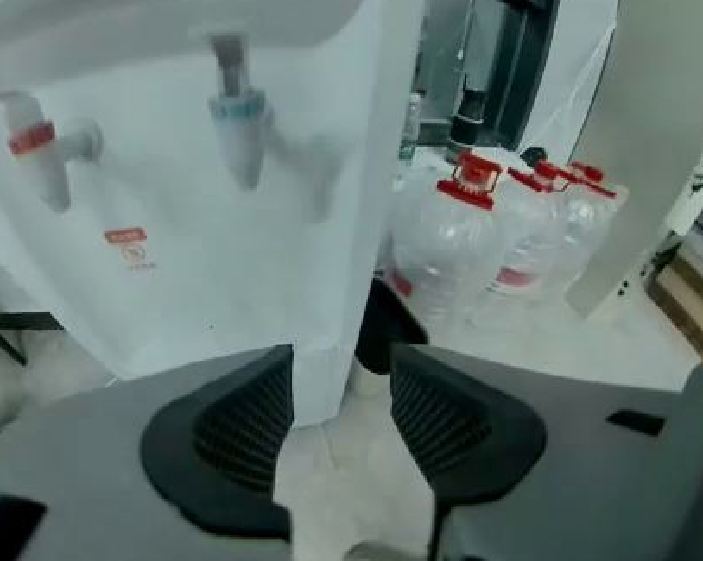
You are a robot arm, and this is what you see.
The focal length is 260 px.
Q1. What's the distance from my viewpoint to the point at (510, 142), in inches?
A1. 37.3 in

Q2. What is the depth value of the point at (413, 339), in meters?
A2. 0.599 m

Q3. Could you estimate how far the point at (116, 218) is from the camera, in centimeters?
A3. 13.6 cm

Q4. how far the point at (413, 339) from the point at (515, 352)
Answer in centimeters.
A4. 41.1 cm

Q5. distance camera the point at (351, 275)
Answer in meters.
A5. 0.234 m

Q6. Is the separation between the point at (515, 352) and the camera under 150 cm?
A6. Yes

